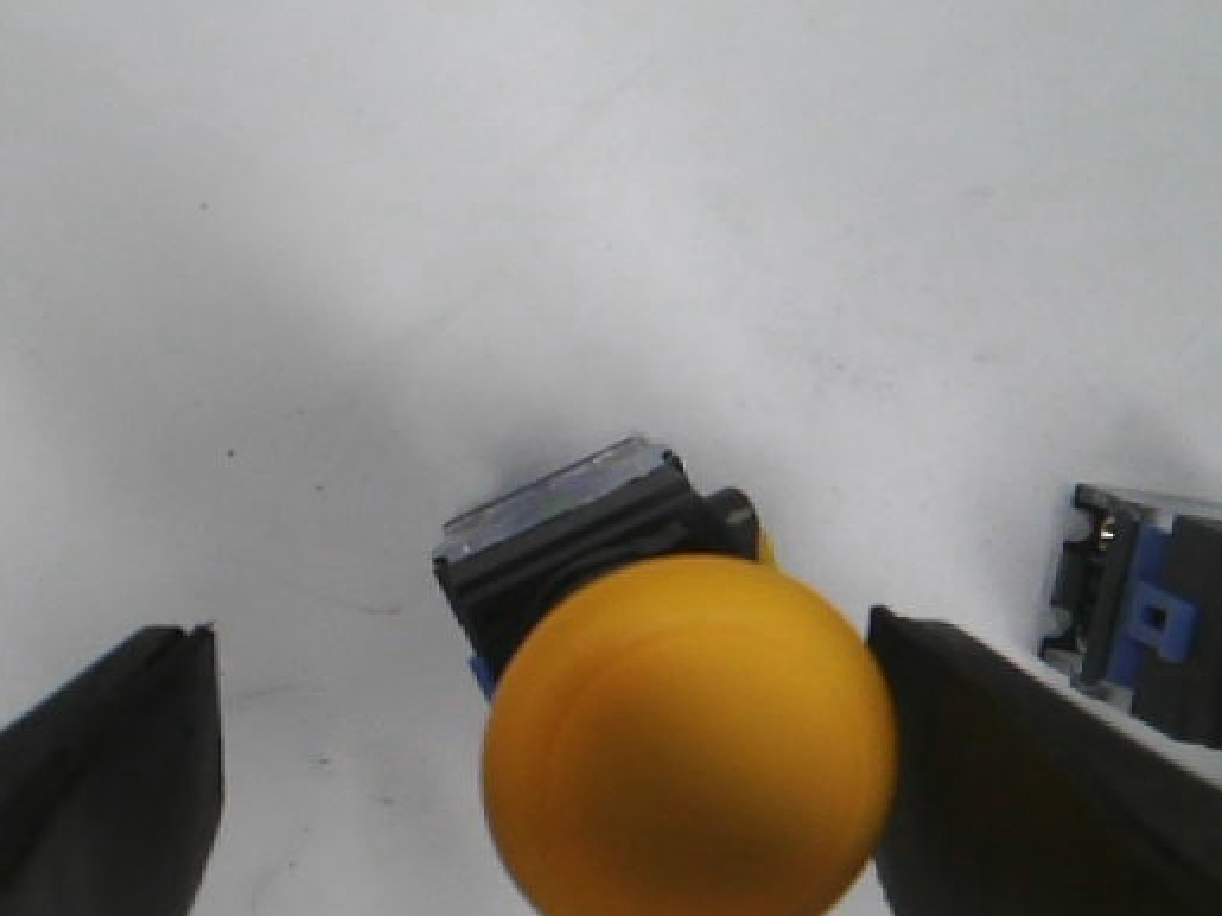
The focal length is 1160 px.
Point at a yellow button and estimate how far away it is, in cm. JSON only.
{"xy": [691, 734], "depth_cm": 10.2}
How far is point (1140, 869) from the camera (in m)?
0.07
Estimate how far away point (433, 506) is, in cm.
17.6
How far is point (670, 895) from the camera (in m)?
0.10
